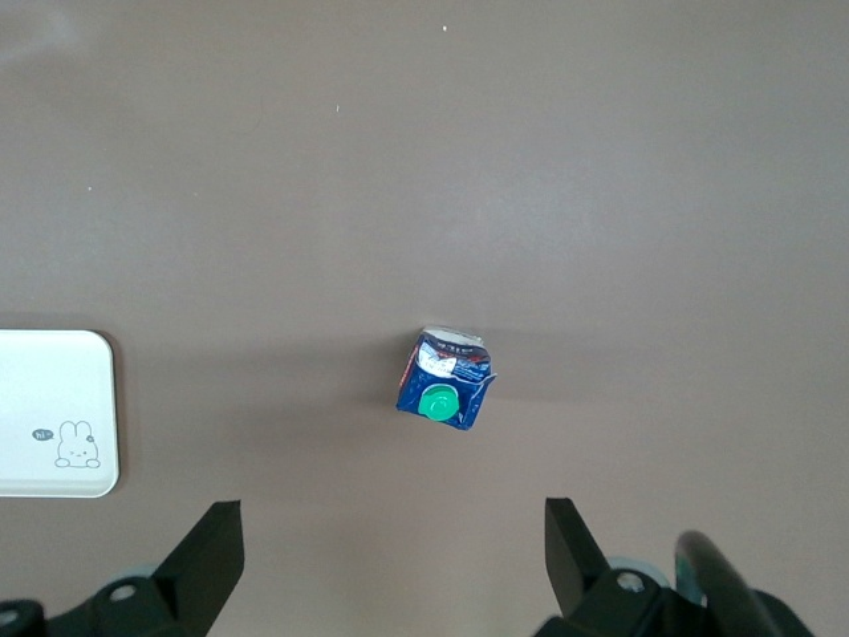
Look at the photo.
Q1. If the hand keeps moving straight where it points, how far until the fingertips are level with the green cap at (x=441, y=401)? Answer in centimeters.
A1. Ignoring sideways offset, the green cap at (x=441, y=401) is ahead of the fingertips along the gripper's axis by 27.7 cm.

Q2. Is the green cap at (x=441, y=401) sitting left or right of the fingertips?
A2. In the photo, the green cap at (x=441, y=401) is found to the right of the gripper.

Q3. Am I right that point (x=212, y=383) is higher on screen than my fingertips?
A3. Yes.

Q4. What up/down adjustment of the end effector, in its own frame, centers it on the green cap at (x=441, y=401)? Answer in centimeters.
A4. The up/down move of the end effector in its own frame that lines it up with the green cap at (x=441, y=401) is 4.2 cm down.

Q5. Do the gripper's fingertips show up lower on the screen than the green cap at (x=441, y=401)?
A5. Yes.

